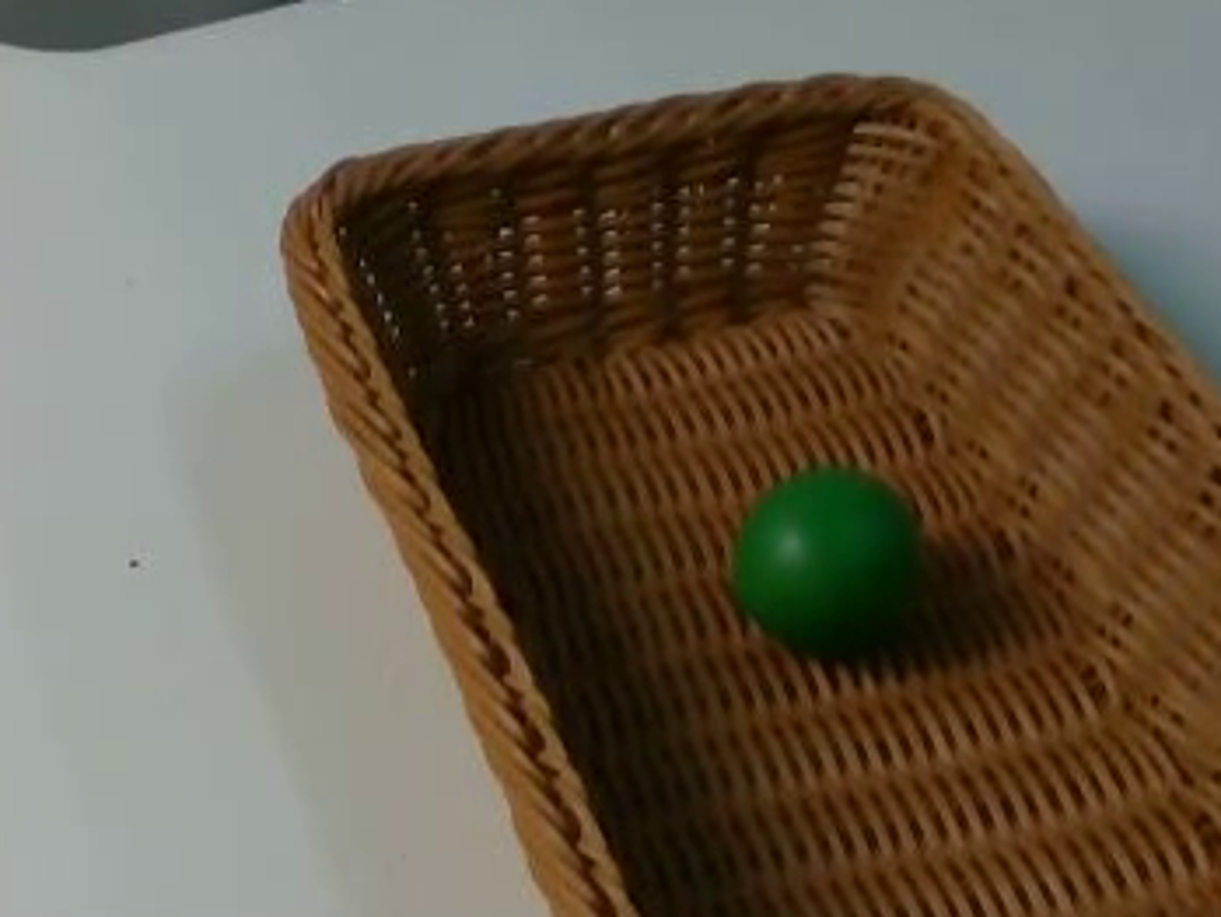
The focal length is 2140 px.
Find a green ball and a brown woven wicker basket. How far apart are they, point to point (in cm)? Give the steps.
Green ball: pixel (827, 568), depth ≈ 50.2 cm
Brown woven wicker basket: pixel (1114, 803), depth ≈ 49.5 cm
Difference across the image ≈ 8.4 cm
Depth difference = 50.2 − 49.5 = 0.7 cm
Distance = √(difference across the image² + depth difference²) = √(8.4² + 0.7²) = 8.4 cm
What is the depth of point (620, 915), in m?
0.422
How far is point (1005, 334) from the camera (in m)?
0.560
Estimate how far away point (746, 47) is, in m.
0.716
